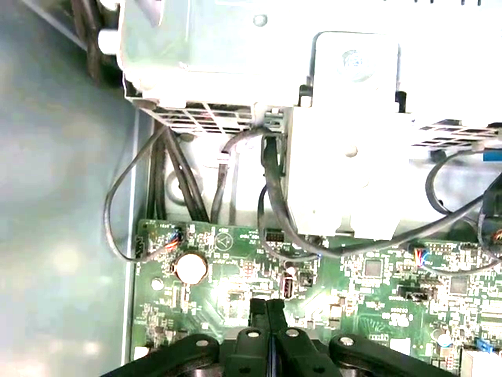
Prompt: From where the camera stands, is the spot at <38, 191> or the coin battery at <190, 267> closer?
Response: The spot at <38, 191>.

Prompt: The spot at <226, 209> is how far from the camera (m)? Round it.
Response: Approx. 0.23 meters.

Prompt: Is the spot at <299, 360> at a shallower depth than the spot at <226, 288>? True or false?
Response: True.

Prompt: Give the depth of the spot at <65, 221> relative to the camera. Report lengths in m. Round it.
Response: Approx. 0.13 meters.

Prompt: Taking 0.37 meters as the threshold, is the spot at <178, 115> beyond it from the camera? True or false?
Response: False.

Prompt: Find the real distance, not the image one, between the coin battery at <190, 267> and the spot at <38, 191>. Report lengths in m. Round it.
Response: Approx. 0.11 meters.

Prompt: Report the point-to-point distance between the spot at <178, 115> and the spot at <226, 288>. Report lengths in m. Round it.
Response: Approx. 0.12 meters.

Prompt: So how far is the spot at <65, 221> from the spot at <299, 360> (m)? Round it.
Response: Approx. 0.11 meters.

